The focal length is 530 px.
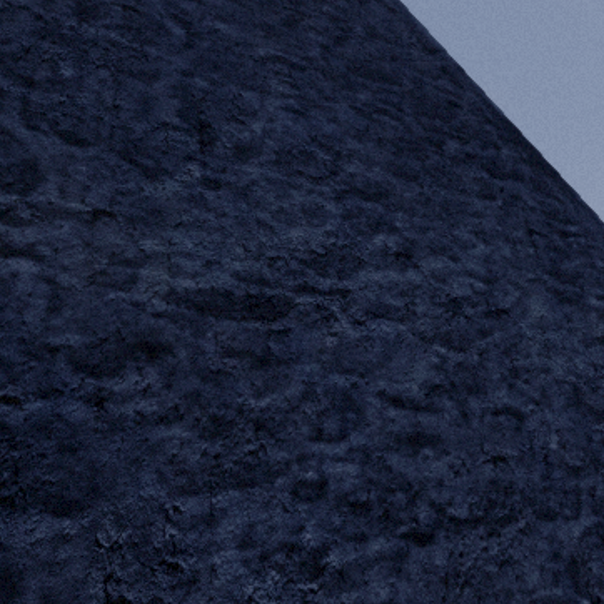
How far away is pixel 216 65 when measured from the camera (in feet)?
8.81

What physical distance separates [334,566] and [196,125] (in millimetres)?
1923

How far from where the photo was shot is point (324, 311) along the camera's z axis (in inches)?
90.4

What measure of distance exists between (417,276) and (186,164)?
118cm

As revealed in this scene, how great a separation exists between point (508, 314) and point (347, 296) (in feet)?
3.00

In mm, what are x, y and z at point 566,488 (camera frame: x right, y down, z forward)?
(1220, 856, 2336)

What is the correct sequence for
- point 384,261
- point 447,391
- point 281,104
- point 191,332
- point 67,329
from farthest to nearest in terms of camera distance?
point 281,104
point 384,261
point 447,391
point 191,332
point 67,329

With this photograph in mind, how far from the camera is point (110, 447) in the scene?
1.80 metres

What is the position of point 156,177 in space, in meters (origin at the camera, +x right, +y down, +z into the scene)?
(-0.59, -0.52, 2.29)

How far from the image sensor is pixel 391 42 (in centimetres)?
331

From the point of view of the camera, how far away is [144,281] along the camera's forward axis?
208 centimetres

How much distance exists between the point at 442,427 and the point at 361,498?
498mm

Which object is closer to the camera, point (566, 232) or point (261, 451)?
point (261, 451)

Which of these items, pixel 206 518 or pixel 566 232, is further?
pixel 566 232

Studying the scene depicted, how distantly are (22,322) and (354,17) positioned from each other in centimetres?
261

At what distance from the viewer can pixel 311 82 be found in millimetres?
2882

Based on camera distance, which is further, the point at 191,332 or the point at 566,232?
the point at 566,232

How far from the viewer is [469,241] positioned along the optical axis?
110 inches

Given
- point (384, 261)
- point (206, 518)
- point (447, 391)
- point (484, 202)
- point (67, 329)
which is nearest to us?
point (206, 518)

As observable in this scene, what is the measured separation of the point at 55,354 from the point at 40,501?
46 centimetres

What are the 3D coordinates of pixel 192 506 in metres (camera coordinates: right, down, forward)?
(-0.35, 0.67, 1.80)

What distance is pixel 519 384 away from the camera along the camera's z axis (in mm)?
2498

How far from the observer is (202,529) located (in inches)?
70.0
